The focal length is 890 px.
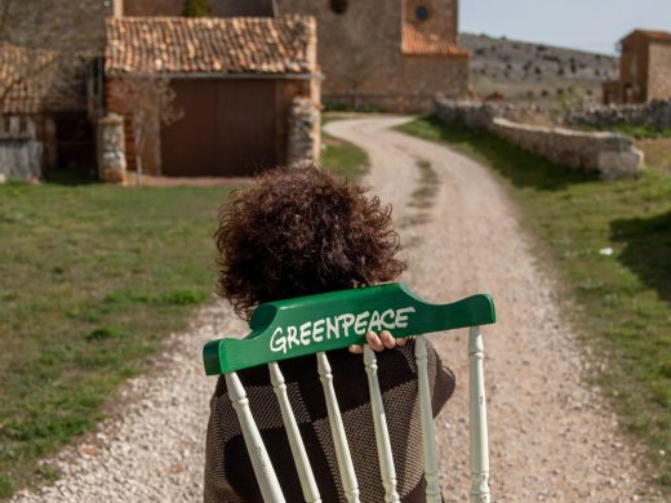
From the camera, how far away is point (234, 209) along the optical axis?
2.21 meters

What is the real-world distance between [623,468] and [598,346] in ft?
7.28

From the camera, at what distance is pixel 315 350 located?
1.88 m

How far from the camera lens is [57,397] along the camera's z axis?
5.69 m

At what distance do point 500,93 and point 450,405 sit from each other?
135 feet

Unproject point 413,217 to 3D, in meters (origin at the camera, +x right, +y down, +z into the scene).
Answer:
(1.18, -0.51, 13.29)

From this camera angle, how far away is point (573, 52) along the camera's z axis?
3121 inches

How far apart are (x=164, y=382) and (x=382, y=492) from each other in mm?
4265

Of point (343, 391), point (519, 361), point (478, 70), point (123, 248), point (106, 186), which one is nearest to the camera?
point (343, 391)

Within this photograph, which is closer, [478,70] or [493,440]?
[493,440]

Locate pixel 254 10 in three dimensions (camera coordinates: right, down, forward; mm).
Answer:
(-3871, -11596, 43092)

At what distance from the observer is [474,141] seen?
25.0m

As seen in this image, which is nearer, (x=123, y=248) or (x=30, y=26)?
(x=123, y=248)

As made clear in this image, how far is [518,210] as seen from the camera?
1377cm

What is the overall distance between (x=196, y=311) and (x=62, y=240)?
12.6 feet

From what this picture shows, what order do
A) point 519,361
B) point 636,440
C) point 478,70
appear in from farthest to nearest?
point 478,70, point 519,361, point 636,440

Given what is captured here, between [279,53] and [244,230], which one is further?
[279,53]

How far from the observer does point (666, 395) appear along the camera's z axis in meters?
5.60

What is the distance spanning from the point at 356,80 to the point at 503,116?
16.0 m

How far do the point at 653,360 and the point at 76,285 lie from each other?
5389mm

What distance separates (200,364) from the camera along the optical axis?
6598 millimetres

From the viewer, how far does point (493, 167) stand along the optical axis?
1981cm

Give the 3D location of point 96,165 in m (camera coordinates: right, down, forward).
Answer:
(-5.15, -1.84, 19.24)
